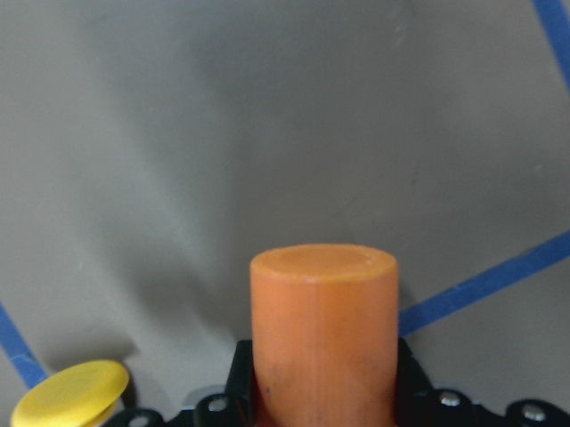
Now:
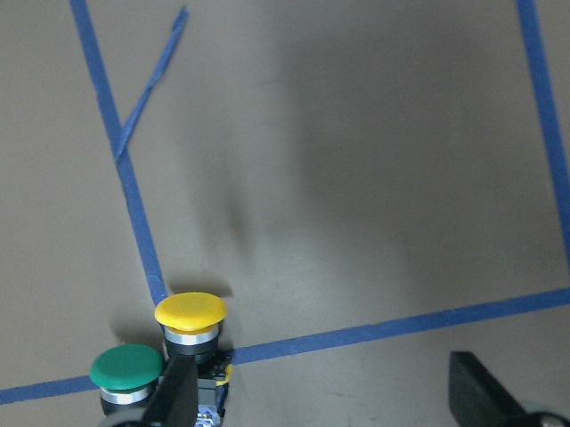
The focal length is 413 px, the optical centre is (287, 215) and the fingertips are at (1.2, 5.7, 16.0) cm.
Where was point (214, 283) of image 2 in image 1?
[108, 343]
